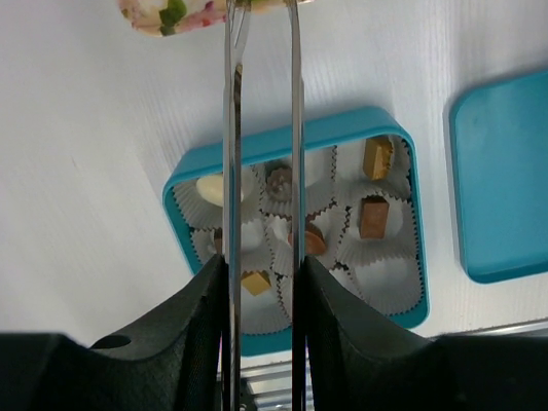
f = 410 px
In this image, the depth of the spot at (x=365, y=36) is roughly 294 millimetres.
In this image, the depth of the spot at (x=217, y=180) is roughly 328 millimetres.
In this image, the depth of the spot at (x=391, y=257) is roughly 349 millimetres.
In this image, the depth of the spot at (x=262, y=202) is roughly 327 millimetres.
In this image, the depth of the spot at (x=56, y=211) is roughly 365 millimetres.
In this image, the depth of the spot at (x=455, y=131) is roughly 317 millimetres.
